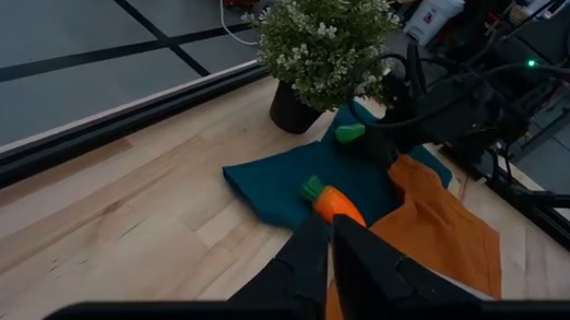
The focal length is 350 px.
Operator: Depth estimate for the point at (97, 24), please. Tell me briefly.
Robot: The estimated depth of the point at (97, 24) from the camera is 79.9 in.
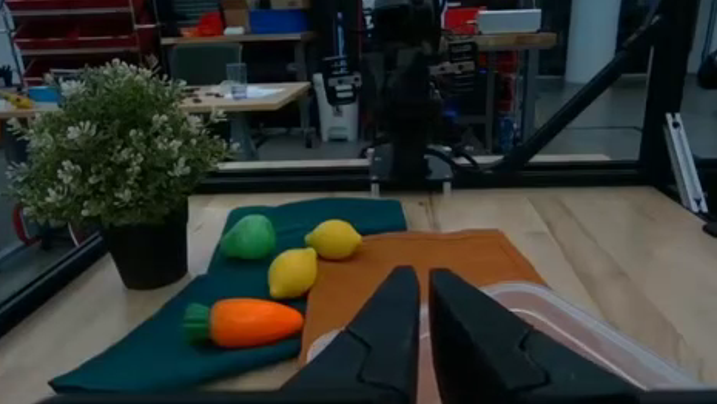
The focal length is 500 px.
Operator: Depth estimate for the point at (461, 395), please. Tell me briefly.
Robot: The estimated depth of the point at (461, 395) from the camera is 3.1 in.
